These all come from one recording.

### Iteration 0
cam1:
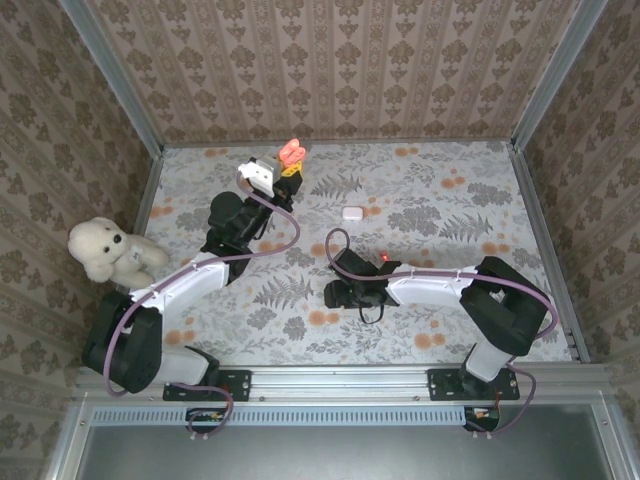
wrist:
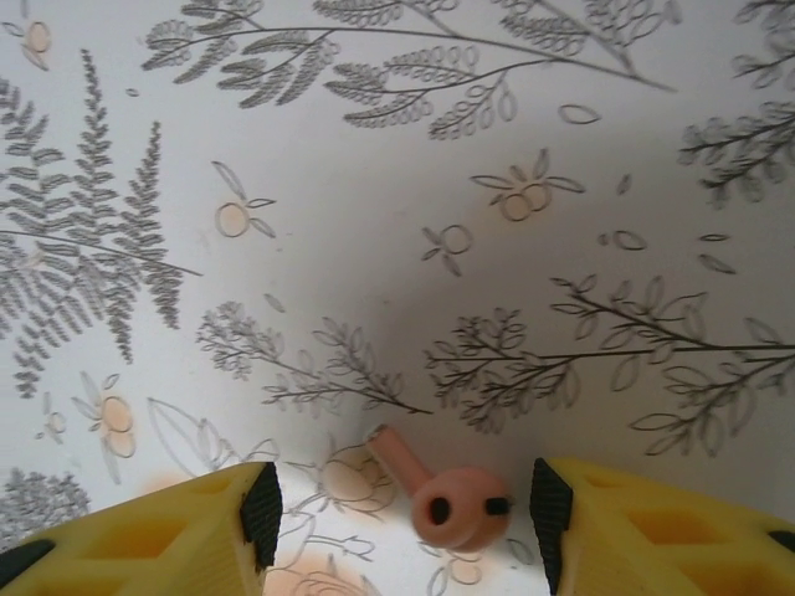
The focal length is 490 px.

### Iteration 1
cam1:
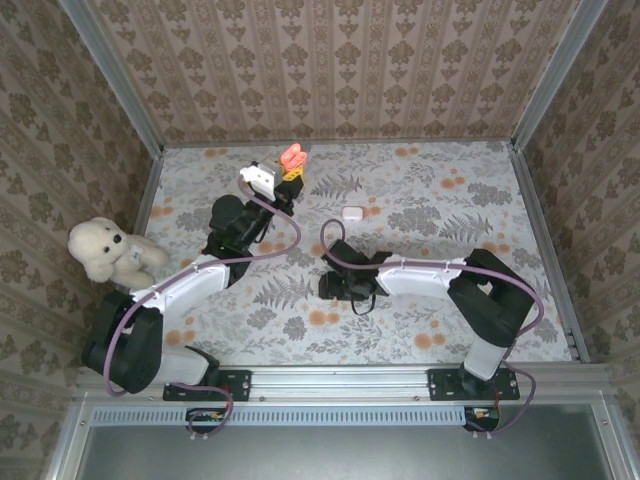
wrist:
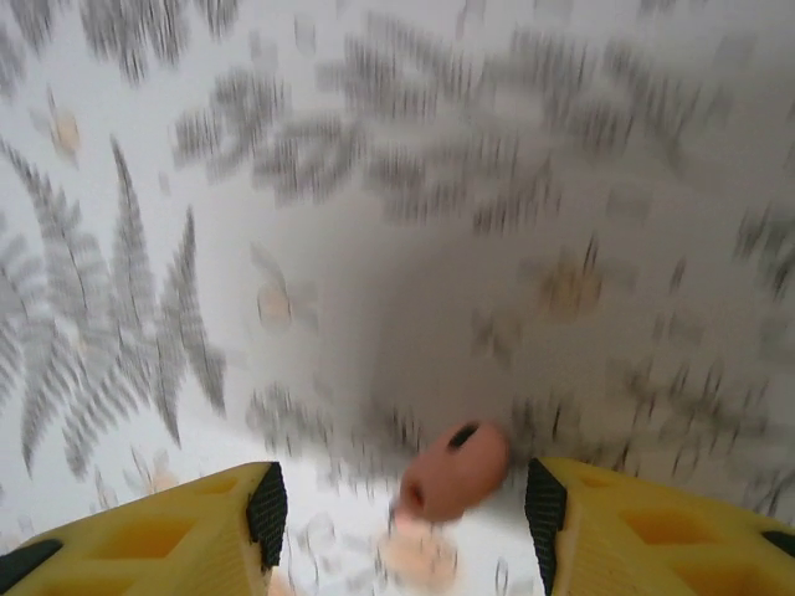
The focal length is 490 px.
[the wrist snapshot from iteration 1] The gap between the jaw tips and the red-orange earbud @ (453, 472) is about 9 mm.
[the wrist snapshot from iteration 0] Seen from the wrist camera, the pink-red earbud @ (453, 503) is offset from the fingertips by 9 mm right.
